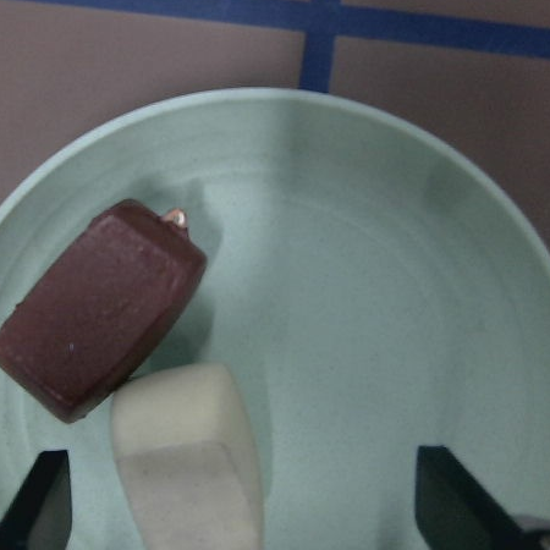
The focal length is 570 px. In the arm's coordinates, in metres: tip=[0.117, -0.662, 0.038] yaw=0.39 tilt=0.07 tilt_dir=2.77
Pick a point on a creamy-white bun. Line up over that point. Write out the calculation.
Creamy-white bun: pixel (186, 451)
Where the gripper would land: (238, 461)
Offset right in the picture ≈ -0.013 m
Offset up in the picture ≈ 0.010 m
Picture right, in the arm's axes = (cos(yaw), sin(yaw)) = (cos(0.39), sin(0.39)) = (0.925, 0.380)
Picture up, in the arm's axes = (-sin(yaw), cos(yaw)) = (-0.380, 0.925)
Move = offset right × picture right + offset up × picture up = -0.013 × (0.925, 0.380) + 0.010 × (-0.380, 0.925) = (-0.016, 0.004) m
New position = tip + move = (0.117, -0.662) + (-0.016, 0.004) = (0.101, -0.658) m
Length of the move = √((-0.016)² + 0.004²) = 0.016 m
Lined up before moving (within 0.02 m)? 0.016 < 0.02, so yes
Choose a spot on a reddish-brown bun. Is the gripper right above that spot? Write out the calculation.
Reddish-brown bun: pixel (100, 312)
Where the gripper would land: (238, 461)
Offset right in the picture ≈ -0.037 m
Offset up in the picture ≈ 0.044 m
Picture right, in the arm's axes = (cos(yaw), sin(yaw)) = (cos(0.39), sin(0.39)) = (0.925, 0.380)
Picture up, in the arm's axes = (-sin(yaw), cos(yaw)) = (-0.380, 0.925)
Move = offset right × picture right + offset up × picture up = -0.037 × (0.925, 0.380) + 0.044 × (-0.380, 0.925) = (-0.051, 0.027) m
New position = tip + move = (0.117, -0.662) + (-0.051, 0.027) = (0.066, -0.635) m
Length of the move = √((-0.051)² + 0.027²) = 0.058 m
Lined up (within 0.02 m)? 0.058 ≥ 0.02, so no
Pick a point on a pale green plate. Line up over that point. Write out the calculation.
Pale green plate: pixel (374, 243)
Where the gripper would land: (238, 461)
Offset right in the picture ≈ 0.046 m
Offset up in the picture ≈ 0.061 m
Picture right, in the arm's axes = (cos(yaw), sin(yaw)) = (cos(0.39), sin(0.39)) = (0.925, 0.380)
Picture up, in the arm's axes = (-sin(yaw), cos(yaw)) = (-0.380, 0.925)
Move = offset right × picture right + offset up × picture up = 0.046 × (0.925, 0.380) + 0.061 × (-0.380, 0.925) = (0.019, 0.074) m
New position = tip + move = (0.117, -0.662) + (0.019, 0.074) = (0.136, -0.588) m
Length of the move = √(0.019² + 0.074²) = 0.076 m
Lined up before moving (within 0.02 m)? 0.076 ≥ 0.02, so no
